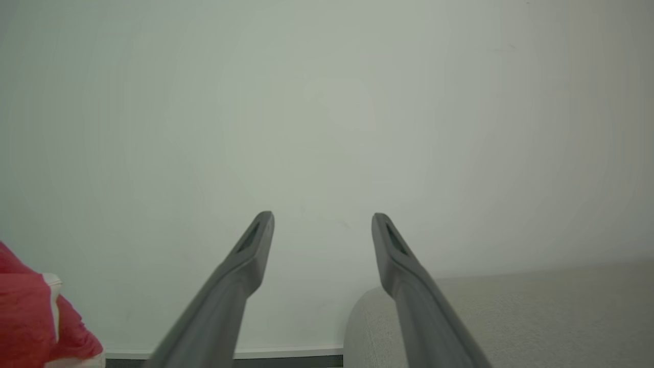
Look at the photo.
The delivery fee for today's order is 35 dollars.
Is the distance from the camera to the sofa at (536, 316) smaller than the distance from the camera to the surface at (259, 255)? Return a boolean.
False

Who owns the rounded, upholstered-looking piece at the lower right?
I can't tell from the photo.

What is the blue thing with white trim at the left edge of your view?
It's red, not blue; perhaps fabric.

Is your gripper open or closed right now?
My gripper is open.

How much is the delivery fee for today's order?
35 dollars

